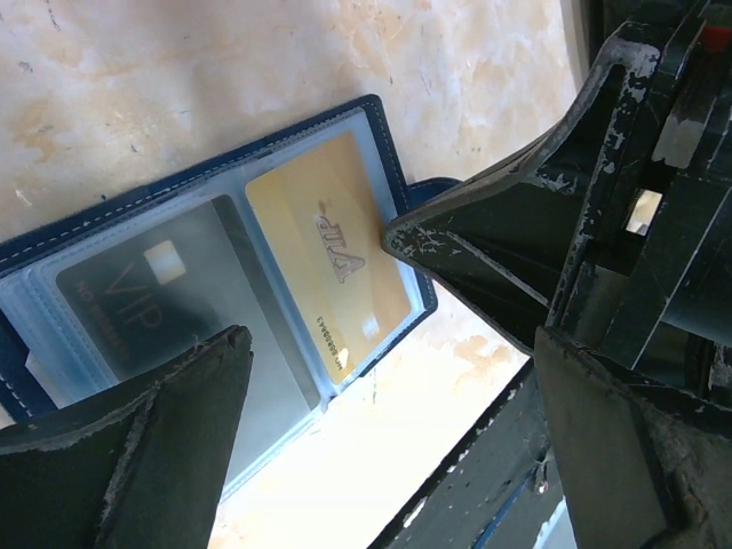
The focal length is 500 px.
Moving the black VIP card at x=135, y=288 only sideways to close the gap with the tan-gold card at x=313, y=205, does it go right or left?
right
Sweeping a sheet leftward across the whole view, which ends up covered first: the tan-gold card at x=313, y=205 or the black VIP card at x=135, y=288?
the tan-gold card
